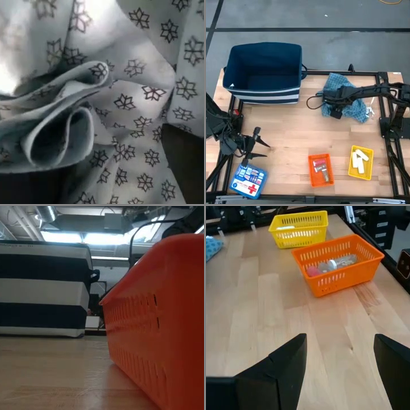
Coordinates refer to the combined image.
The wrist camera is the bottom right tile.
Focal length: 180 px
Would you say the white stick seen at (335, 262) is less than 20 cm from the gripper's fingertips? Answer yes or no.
No
